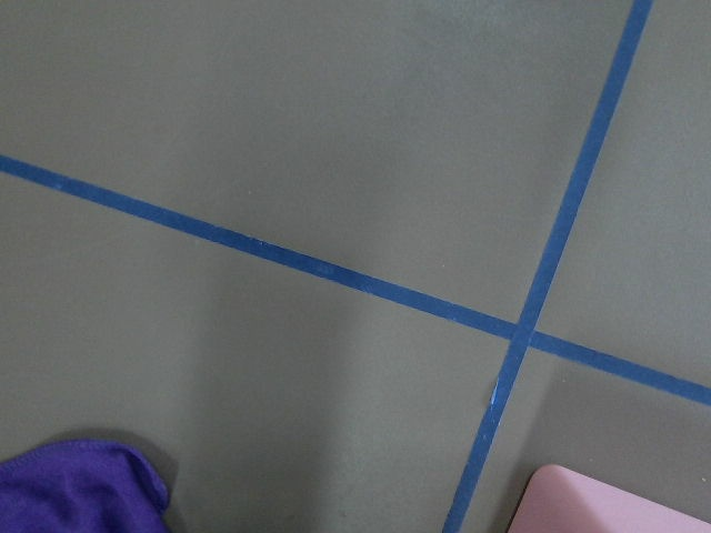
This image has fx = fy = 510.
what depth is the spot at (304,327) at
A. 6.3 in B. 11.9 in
B. 11.9 in
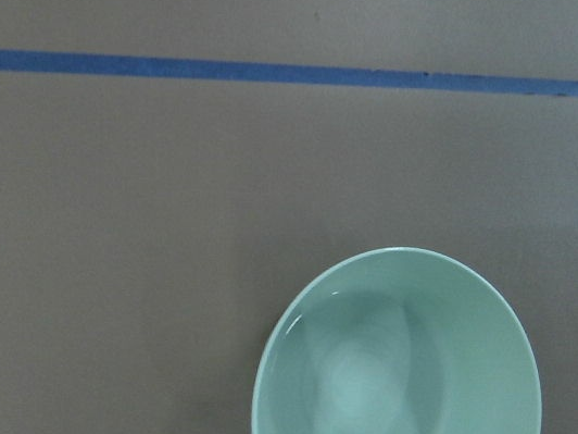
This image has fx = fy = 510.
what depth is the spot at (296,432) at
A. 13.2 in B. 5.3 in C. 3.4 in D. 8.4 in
D. 8.4 in
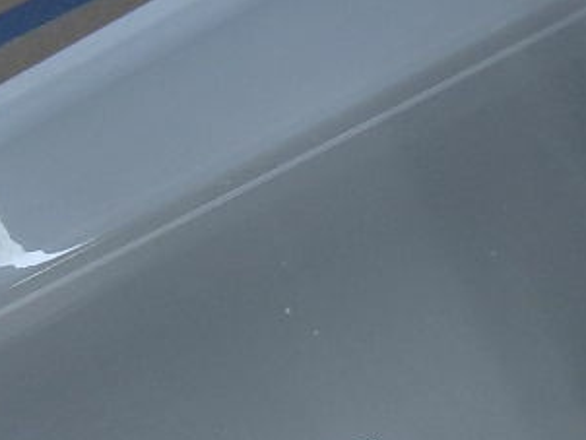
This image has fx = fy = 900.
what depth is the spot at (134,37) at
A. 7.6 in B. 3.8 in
A. 7.6 in
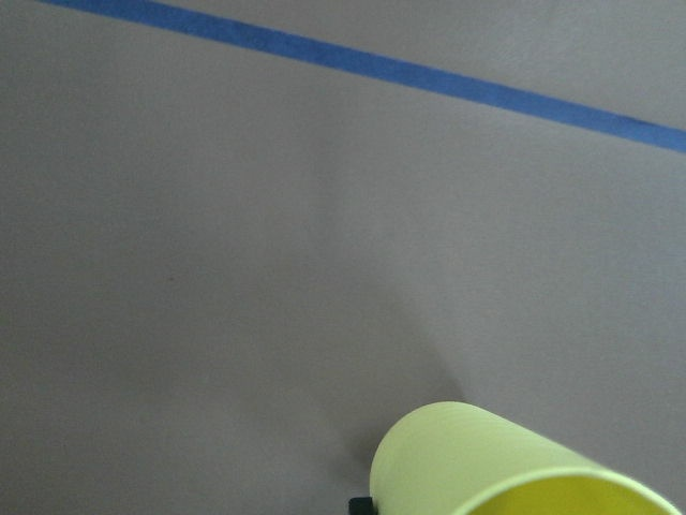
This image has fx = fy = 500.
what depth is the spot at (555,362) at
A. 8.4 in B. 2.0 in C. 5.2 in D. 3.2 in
A. 8.4 in
